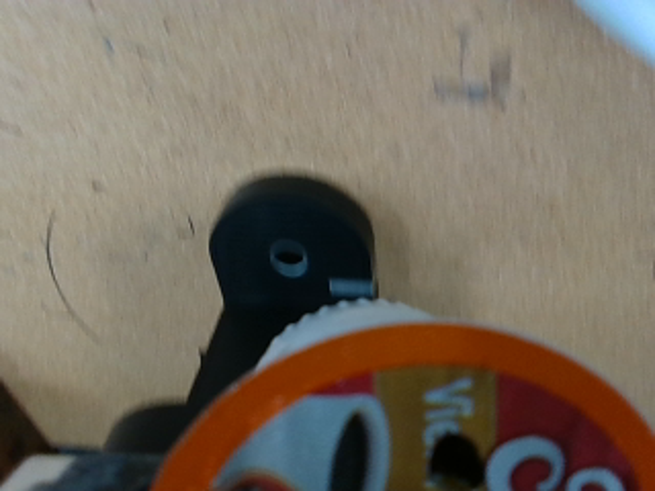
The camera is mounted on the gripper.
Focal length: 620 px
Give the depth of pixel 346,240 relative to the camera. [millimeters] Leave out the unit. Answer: 433
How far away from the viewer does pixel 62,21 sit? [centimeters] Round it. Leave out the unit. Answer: 39
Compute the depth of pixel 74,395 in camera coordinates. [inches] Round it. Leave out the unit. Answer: 26
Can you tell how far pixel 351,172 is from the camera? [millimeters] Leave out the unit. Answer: 431
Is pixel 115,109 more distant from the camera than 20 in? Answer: No.
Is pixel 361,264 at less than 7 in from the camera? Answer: No.
